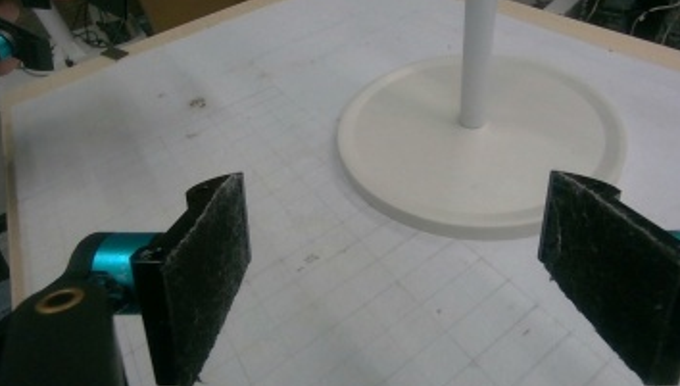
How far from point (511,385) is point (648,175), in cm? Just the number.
17
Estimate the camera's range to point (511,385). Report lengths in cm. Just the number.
19
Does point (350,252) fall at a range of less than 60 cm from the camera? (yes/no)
Yes.
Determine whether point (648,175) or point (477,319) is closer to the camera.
point (477,319)
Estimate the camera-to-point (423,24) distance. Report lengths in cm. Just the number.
47
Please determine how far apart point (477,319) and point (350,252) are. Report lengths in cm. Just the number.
8
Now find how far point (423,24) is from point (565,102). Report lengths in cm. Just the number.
21
